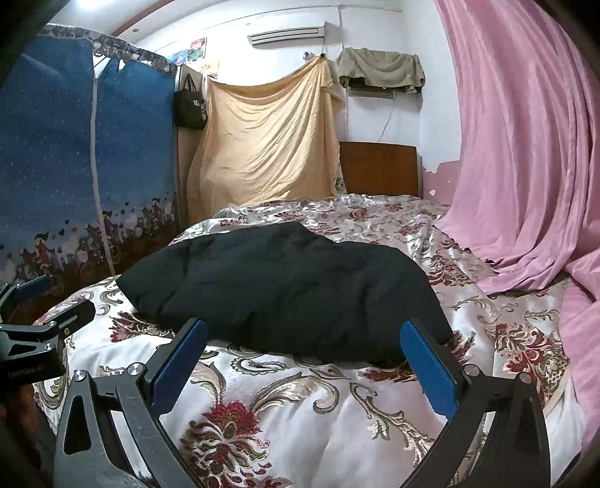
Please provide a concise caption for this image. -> A black padded fabric item lies on a bed with a floral cover, surrounded by blue, yellow and pink hangings.
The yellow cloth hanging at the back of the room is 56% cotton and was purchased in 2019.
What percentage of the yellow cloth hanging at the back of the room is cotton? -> The yellow cloth is 56% cotton.
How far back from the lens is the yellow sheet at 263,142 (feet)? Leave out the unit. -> 5.4
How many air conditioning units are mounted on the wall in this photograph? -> One unit
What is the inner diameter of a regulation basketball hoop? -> A regulation basketball hoop has an inner diameter of 18 inches, or approximately 46 centimetres.
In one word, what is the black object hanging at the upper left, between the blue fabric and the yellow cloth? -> Bag
